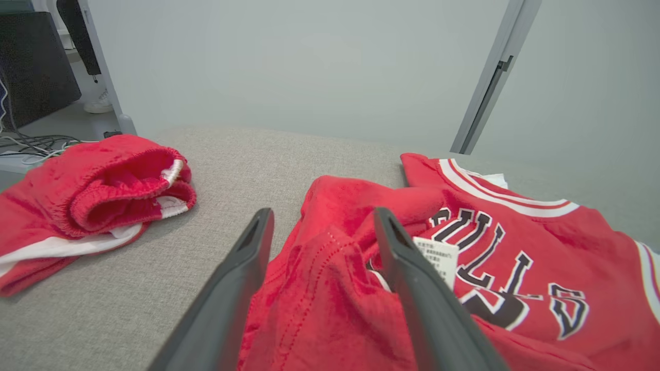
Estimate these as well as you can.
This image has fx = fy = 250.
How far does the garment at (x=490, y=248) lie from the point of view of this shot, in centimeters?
19.9 centimeters
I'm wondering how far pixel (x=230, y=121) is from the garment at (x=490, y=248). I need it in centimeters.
70.2 centimeters
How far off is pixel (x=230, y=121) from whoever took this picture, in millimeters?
709 millimeters
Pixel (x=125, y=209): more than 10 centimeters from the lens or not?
yes
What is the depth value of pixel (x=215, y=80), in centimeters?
65.1 centimeters
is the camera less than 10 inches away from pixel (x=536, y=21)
no
